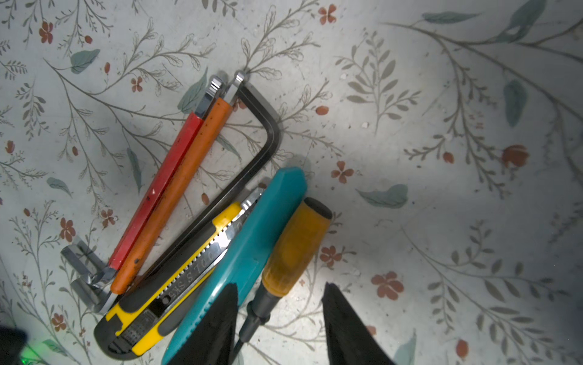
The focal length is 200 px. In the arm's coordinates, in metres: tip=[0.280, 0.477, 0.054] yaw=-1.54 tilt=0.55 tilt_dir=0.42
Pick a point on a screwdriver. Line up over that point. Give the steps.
Screwdriver: pixel (306, 228)
Spot straight below the gripper: (287, 275)
Offset right in the picture ≈ 0.011 m
Offset up in the picture ≈ 0.026 m
Picture right, in the arm's axes = (cos(yaw), sin(yaw)) = (cos(-1.54), sin(-1.54)) = (0.031, -1.000)
Picture up, in the arm's axes = (-sin(yaw), cos(yaw)) = (1.000, 0.031)
Move = offset right · picture right + offset up · picture up = 0.011 · (0.031, -1.000) + 0.026 · (1.000, 0.031) = (0.026, -0.010) m
New position = tip + move = (0.280, 0.477) + (0.026, -0.010) = (0.306, 0.467) m
Distance to move = √(0.026² + (-0.010)²) = 0.028 m
Lined up to begin with (within 0.02 m)? 0.028 ≥ 0.02, so no
